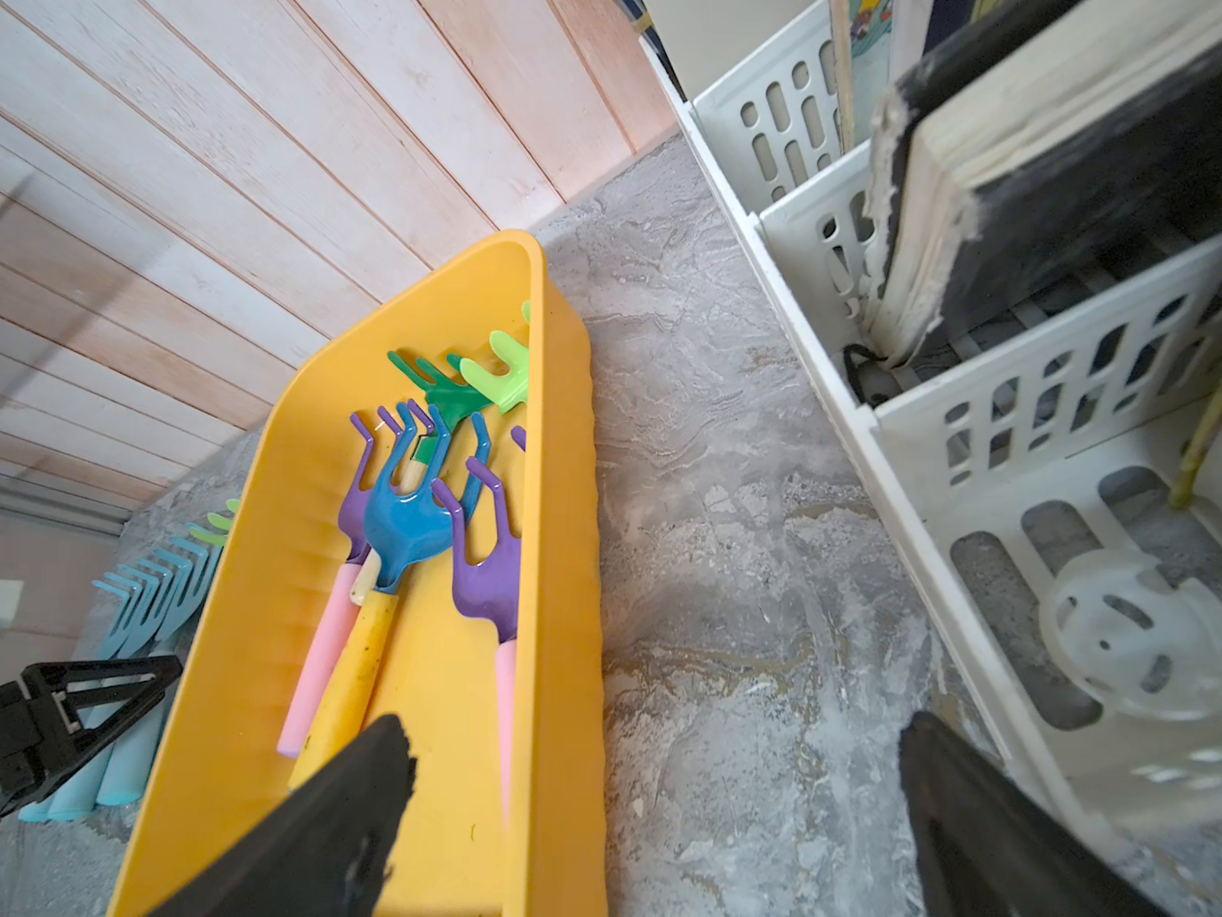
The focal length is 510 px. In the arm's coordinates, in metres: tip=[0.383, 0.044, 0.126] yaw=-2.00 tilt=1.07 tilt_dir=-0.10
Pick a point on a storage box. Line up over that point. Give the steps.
Storage box: at (567, 555)
Going straight down, the gripper lands at: (829, 756)
Offset right in the image ≈ -0.085 m
Offset up in the image ≈ 0.067 m
Image right, in the arm's axes = (cos(yaw), sin(yaw)) = (cos(-2.00), sin(-2.00)) = (-0.416, -0.909)
Image up, in the arm's axes = (-sin(yaw), cos(yaw)) = (0.909, -0.416)
Move = offset right * image right + offset up * image up = -0.085 * (-0.416, -0.909) + 0.067 * (0.909, -0.416) = (0.096, 0.049) m
Target = tip + move = (0.383, 0.044) + (0.096, 0.049) = (0.479, 0.093) m
Distance to move = sqrt(0.096^2 + 0.049^2) = 0.108 m
Already lined up (within 0.02 m)? 0.108 >= 0.02, so no
